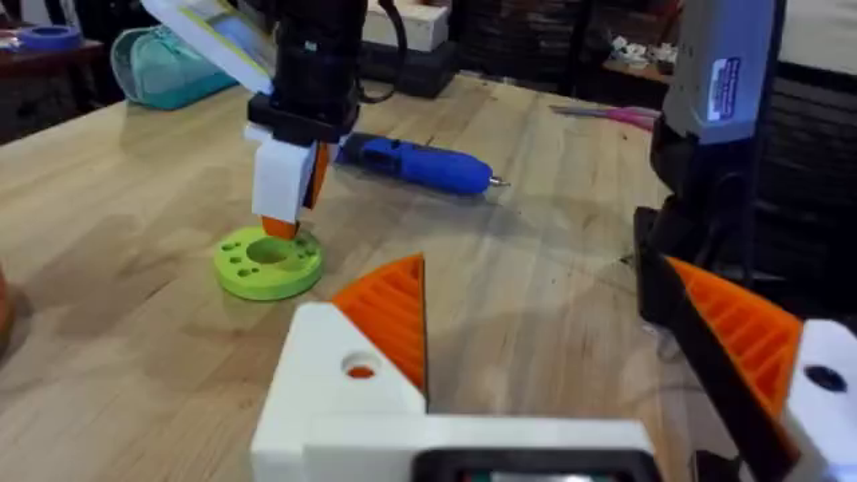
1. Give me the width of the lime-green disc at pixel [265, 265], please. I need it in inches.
Approx. 3.4 inches
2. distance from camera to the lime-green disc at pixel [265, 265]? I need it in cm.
Approx. 40.1 centimetres
